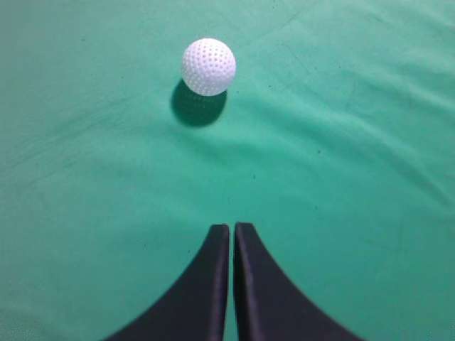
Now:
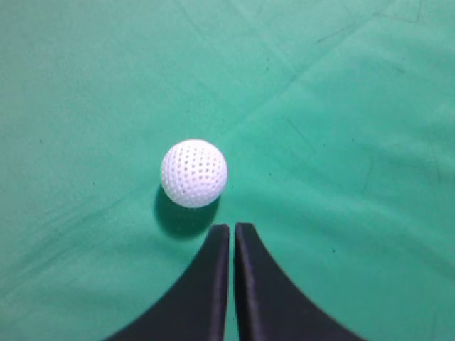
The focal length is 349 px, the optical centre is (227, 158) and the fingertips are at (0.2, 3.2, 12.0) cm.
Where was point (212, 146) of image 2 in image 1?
[225, 46]
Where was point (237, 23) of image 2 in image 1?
out of view
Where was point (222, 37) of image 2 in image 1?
out of view
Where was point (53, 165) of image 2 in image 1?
[91, 59]
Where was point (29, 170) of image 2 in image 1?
[70, 60]
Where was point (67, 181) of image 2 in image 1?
[100, 73]
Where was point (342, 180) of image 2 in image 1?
[329, 97]
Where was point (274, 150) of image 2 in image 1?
[274, 68]
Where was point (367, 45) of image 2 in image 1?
out of view
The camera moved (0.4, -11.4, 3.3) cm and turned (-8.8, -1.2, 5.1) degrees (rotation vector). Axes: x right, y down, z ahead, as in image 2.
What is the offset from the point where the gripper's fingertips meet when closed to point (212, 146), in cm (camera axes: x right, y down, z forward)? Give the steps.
In image 1: (225, 46)
Lens distortion: small
Corrected for the turn = (225, 46) rotated by (8.8, 1.2, -5.1) degrees = (219, -16)
Disparity in y = -16 − 146 = -162 px
Pixels from centre = -16 − 158 = -174 px
Depth = (focal length × move down − pixels from centre × move ahead) / disparity = (349 × (-11.4) − (-174) × 3.3) / (-162) = (-3978.6 − (-574.2)) / (-162) = -3404.4 / (-162) = 21.0 cm
Right of the camera = (x − centre x) × depth / focal length = (212 − 227) × 21.0 / 349 = -0.9 cm
Down from the camera = (y − centre y) × depth / focal length = (146 − 158) × 21.0 / 349 = -0.7 cm
From the fingertips = (right, down, depth) − fingertips = (-0.9, -0.7, 21.0) − (0.2, 3.2, 12.0) = (-1.1, -3.9, 9.0) cm
Would closing now pinch that exact spot? no
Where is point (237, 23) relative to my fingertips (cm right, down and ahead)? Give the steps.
In image 1: out of view, so can't triangulate
Depth by eye ≈ 24.6 cm
Right of the camera = (x − centre x) × depth / focal length = (237 − 227) × 24.6 / 349 = 0.7 cm
Down from the camera = (y − centre y) × depth / focal length = (23 − 158) × 24.6 / 349 = -9.5 cm
From the fingertips = (right, down, depth) − fingertips = (0.7, -9.5, 24.6) − (0.2, 3.2, 12.0) = (0.5, -12.7, 12.6) cm
Would closing now pinch that exact spot? no
